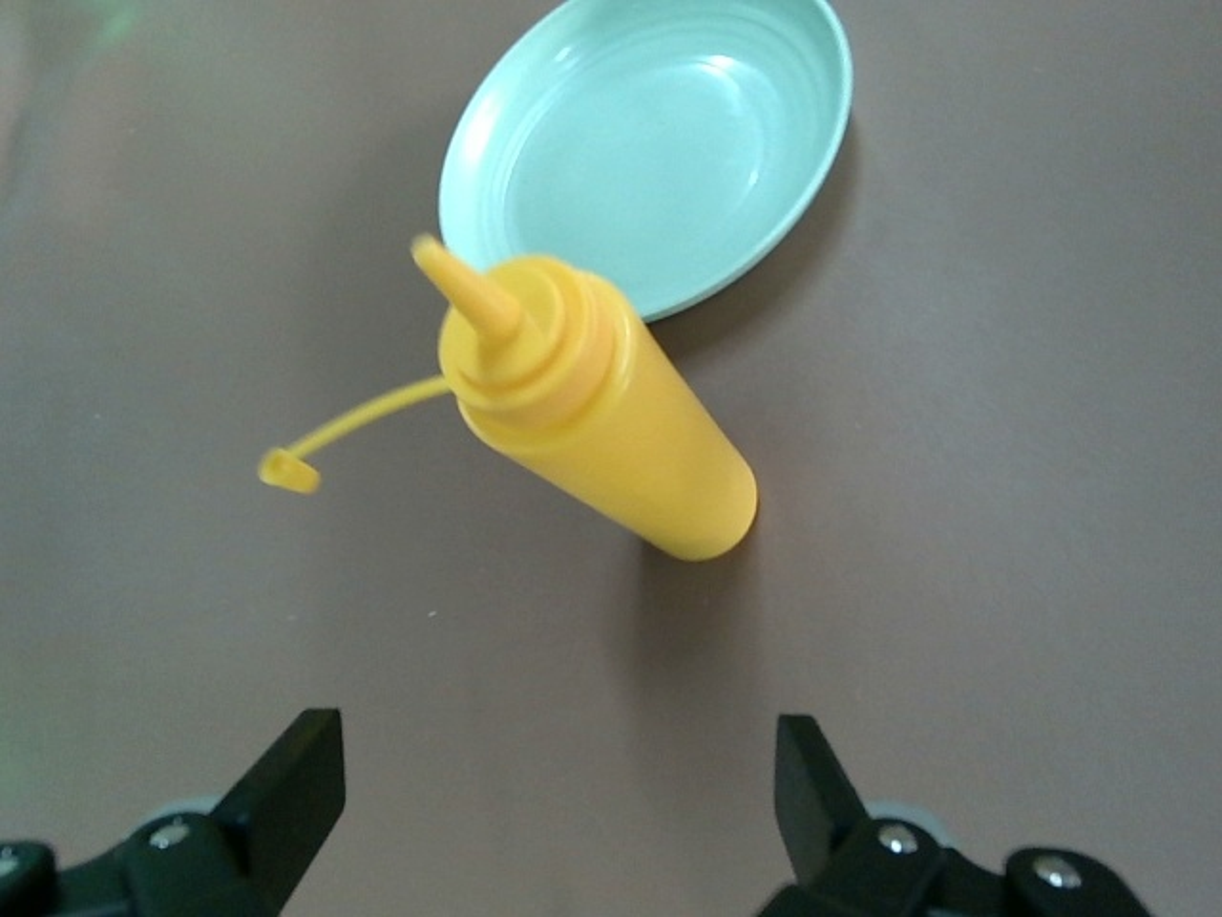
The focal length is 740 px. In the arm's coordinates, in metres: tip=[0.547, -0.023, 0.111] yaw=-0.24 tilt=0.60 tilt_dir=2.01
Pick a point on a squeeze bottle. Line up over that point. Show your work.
Squeeze bottle: pixel (558, 373)
Going straight down, the gripper lands at: (709, 723)
Offset right in the image ≈ 0.015 m, after correcting for the viewing angle (in raw pixels, the point is left of the landing spot)
Offset up in the image ≈ 0.069 m
Image right, in the arm's axes = (cos(yaw), sin(yaw)) = (cos(-0.24), sin(-0.24)) = (0.971, -0.238)
Image up, in the arm's axes = (-sin(yaw), cos(yaw)) = (0.238, 0.971)
Move = offset right × image right + offset up × image up = 0.015 × (0.971, -0.238) + 0.069 × (0.238, 0.971) = (0.031, 0.063) m
Target = tip + move = (0.547, -0.023) + (0.031, 0.063) = (0.578, 0.040) m
Length of the move = √(0.031² + 0.063²) = 0.070 m
Lined up to begin with (within 0.02 m)? 0.070 ≥ 0.02, so no
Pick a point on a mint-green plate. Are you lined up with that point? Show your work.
Mint-green plate: pixel (646, 142)
Going straight down, the gripper lands at: (709, 723)
Offset right in the image ≈ -0.015 m
Offset up in the image ≈ 0.264 m
Image right, in the arm's axes = (cos(yaw), sin(yaw)) = (cos(-0.24), sin(-0.24)) = (0.971, -0.238)
Image up, in the arm's axes = (-sin(yaw), cos(yaw)) = (0.238, 0.971)
Move = offset right × image right + offset up × image up = -0.015 × (0.971, -0.238) + 0.264 × (0.238, 0.971) = (0.048, 0.260) m
Target = tip + move = (0.547, -0.023) + (0.048, 0.260) = (0.595, 0.237) m
Length of the move = √(0.048² + 0.260²) = 0.264 m
Lined up (within 0.02 m)? 0.264 ≥ 0.02, so no
